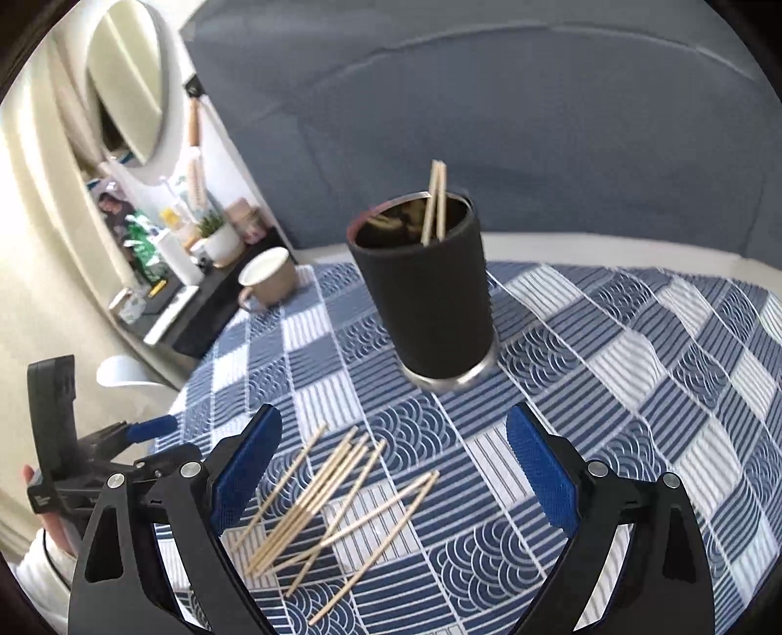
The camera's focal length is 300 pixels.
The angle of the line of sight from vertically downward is 48 deg.
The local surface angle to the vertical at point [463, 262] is 1 deg.
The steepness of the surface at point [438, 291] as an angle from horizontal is 89 deg.
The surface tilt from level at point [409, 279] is 87 deg.
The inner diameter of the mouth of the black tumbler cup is 99 mm.
